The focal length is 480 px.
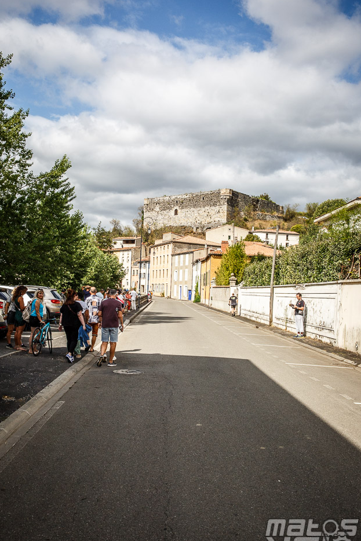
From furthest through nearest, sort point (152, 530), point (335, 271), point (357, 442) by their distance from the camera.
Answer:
1. point (335, 271)
2. point (357, 442)
3. point (152, 530)

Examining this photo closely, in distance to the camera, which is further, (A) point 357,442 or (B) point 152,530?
(A) point 357,442

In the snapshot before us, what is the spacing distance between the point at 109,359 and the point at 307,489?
24.6 ft

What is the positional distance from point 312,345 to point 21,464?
14514 millimetres

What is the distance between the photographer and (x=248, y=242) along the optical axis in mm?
73236

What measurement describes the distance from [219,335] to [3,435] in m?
15.6

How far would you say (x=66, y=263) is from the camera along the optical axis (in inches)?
1142

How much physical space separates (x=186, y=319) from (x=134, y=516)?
90.5ft

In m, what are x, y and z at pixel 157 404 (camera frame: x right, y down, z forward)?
(-0.33, 1.95, 6.92)

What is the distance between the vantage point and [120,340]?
16349 millimetres

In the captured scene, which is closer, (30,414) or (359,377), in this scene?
(30,414)

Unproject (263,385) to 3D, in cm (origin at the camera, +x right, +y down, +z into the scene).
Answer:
(153, 213, 884)

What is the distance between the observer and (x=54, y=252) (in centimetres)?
2752

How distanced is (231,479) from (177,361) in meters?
7.37

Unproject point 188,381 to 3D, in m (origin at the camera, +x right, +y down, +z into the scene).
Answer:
(0.15, 2.06, 8.85)

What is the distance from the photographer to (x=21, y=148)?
25.7 m

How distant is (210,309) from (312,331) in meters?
32.9

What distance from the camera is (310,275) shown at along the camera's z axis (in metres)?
25.3

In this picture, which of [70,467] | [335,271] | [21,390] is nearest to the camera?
[70,467]

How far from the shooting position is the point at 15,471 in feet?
14.1

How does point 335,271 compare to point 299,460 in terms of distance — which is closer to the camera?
point 299,460

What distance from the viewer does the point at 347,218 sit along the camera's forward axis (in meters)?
35.7

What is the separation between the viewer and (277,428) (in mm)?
5912
